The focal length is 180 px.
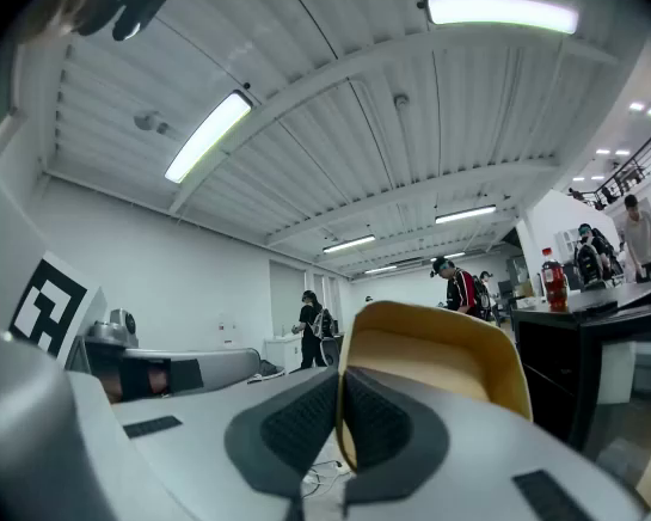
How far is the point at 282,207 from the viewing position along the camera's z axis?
9.367ft

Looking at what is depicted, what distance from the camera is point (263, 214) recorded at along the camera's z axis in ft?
9.774

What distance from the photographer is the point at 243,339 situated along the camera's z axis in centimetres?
280.9

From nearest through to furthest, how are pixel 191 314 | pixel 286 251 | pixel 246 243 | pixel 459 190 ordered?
pixel 191 314 < pixel 459 190 < pixel 246 243 < pixel 286 251

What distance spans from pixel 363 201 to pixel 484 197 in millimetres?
2407

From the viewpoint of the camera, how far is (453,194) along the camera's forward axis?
2655 mm

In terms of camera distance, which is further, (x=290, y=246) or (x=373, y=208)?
(x=290, y=246)

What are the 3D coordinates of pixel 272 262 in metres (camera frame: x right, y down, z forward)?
(-1.186, 0.031, 4.040)

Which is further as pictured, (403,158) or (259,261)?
(259,261)

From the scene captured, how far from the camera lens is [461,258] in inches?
172.77

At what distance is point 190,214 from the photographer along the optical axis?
245.7 cm

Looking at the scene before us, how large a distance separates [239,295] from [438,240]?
4872 mm

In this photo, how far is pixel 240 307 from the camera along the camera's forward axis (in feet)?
9.828

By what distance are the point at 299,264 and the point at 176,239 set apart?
285.6 cm

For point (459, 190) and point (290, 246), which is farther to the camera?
point (290, 246)

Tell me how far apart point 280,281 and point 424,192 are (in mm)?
3341

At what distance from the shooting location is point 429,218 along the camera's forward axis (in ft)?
11.411

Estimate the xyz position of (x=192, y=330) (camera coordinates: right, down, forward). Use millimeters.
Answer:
(-1925, 953, 2194)

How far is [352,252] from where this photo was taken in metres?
4.560

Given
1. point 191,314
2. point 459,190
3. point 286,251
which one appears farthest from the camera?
point 286,251

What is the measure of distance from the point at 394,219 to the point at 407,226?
0.553 metres

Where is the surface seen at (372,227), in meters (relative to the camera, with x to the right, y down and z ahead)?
(0.992, -0.718, 3.800)

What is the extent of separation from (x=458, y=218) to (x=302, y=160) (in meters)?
2.722
